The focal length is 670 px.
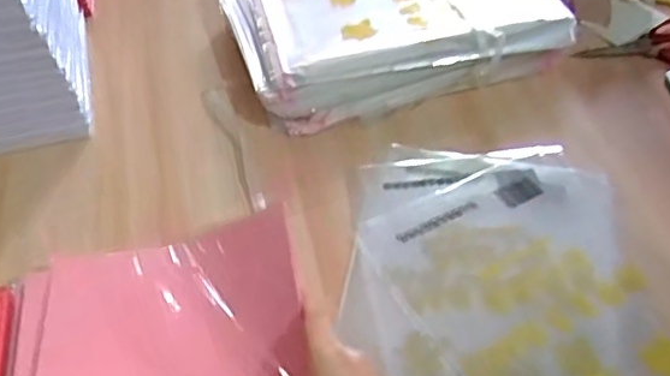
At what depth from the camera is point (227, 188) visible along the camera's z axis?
2.237 ft

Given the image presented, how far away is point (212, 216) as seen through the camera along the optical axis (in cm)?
65.9

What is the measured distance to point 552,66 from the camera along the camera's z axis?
79.6cm

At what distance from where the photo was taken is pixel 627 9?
0.890 metres

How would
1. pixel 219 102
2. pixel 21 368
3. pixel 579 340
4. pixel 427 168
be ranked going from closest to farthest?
pixel 21 368 < pixel 579 340 < pixel 427 168 < pixel 219 102

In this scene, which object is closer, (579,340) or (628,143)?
(579,340)

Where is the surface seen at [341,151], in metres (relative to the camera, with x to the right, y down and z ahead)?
(0.005, -0.039, 0.714)

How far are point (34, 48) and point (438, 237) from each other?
0.426 metres

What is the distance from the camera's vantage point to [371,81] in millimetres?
732

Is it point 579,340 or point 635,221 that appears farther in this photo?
point 635,221

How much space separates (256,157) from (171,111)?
135 mm

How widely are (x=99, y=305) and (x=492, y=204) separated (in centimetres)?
37.2

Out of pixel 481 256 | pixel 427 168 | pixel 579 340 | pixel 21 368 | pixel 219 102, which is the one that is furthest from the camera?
pixel 219 102

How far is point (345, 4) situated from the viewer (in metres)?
0.818

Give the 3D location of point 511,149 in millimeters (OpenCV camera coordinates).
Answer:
(187, -42, 728)

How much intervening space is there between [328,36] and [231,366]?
414 mm

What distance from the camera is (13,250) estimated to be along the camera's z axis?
2.087 feet

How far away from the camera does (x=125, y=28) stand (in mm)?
893

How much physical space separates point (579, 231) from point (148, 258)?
0.388m

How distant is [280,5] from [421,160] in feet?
0.886

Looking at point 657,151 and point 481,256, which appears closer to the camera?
point 481,256

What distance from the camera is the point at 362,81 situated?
730mm

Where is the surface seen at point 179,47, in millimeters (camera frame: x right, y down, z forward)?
(-200, -181, 849)
